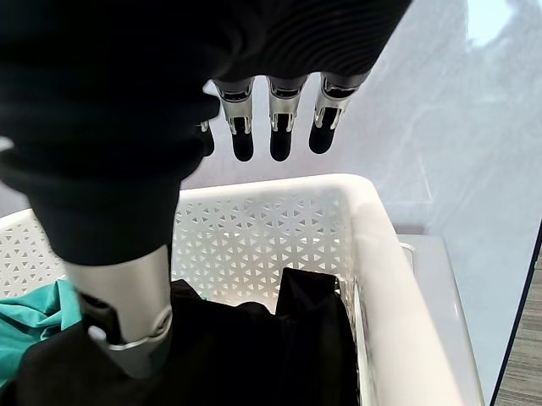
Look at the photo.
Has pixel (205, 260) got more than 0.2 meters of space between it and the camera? Yes.
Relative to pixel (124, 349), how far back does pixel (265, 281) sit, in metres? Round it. Around 0.19 meters.
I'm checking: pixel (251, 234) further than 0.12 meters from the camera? Yes.
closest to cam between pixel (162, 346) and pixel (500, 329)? Pixel (162, 346).
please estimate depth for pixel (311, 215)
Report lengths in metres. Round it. Around 0.21 meters.
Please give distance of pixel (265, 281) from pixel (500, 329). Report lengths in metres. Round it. Around 0.36 meters.
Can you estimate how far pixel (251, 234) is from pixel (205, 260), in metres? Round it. Around 0.07 meters.
